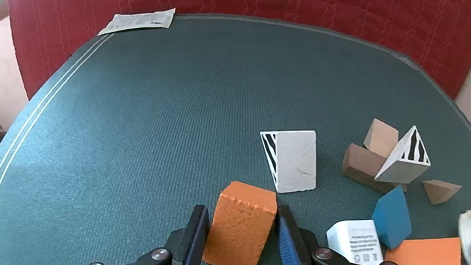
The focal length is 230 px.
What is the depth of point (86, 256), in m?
0.11
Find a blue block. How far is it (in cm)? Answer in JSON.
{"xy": [391, 219], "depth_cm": 13.1}
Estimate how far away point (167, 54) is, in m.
0.28
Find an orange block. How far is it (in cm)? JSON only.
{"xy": [245, 211], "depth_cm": 11.3}
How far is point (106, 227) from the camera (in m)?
0.12
